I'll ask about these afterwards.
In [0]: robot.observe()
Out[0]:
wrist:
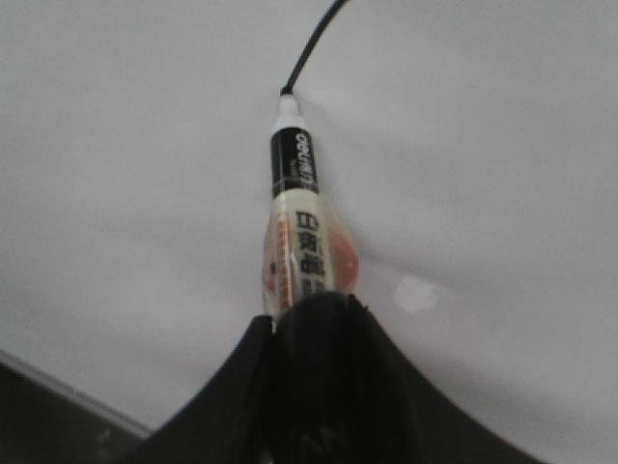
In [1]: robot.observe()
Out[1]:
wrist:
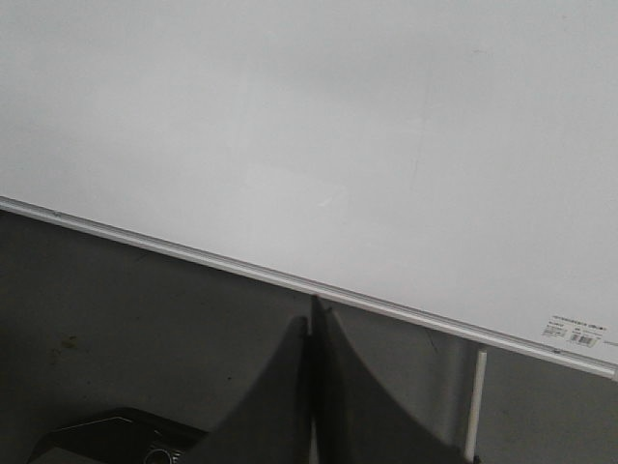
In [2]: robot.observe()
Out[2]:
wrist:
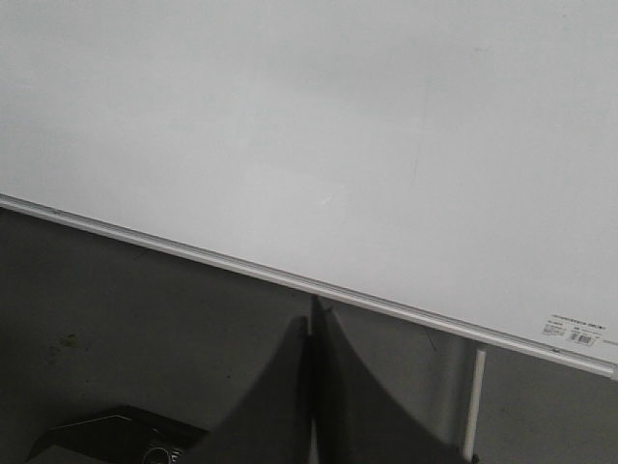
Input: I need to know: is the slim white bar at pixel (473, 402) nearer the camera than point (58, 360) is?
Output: yes
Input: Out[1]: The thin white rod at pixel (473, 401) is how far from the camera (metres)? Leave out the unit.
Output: 0.979
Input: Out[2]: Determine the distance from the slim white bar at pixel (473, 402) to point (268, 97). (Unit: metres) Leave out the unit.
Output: 0.841
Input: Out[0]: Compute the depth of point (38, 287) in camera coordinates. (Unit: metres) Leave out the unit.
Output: 0.322
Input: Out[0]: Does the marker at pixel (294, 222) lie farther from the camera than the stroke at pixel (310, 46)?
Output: no
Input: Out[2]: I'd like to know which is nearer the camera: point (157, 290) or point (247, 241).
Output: point (247, 241)
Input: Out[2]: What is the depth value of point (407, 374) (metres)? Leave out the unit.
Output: 1.113
